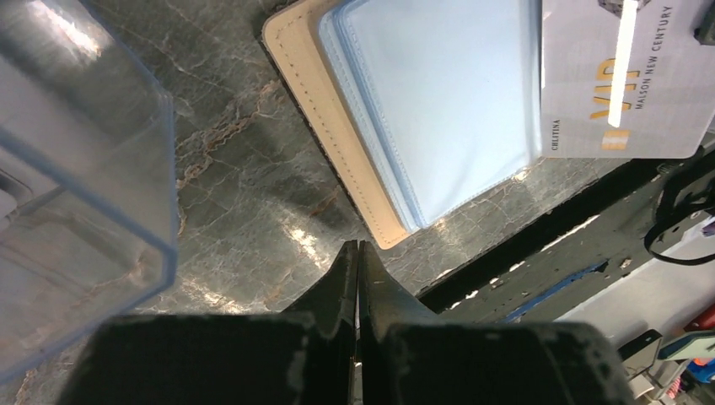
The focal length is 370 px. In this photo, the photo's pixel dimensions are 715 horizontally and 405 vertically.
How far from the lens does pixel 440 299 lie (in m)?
0.23

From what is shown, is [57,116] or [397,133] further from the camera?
[397,133]

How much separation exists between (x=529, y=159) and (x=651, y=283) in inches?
11.57

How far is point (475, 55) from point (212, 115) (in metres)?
0.08

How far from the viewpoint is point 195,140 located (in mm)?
109

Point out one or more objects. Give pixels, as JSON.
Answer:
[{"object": "clear plastic box", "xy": [84, 169]}]

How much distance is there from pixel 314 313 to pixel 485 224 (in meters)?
0.14

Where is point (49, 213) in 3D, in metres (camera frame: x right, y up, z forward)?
(-0.092, -0.003, 0.105)

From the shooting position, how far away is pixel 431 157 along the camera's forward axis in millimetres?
135

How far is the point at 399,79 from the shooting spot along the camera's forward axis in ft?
0.36

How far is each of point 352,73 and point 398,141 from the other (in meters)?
0.03

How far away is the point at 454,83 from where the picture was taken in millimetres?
118

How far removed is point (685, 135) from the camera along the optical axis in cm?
13.1

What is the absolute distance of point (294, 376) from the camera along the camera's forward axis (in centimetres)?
3.1

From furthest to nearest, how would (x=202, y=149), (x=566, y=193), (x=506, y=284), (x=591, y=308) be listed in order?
(x=591, y=308) → (x=506, y=284) → (x=566, y=193) → (x=202, y=149)

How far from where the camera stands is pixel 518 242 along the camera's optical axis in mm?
222

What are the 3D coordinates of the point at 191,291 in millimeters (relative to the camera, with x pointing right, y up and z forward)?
(-68, -35, 144)

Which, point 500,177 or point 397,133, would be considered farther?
point 500,177
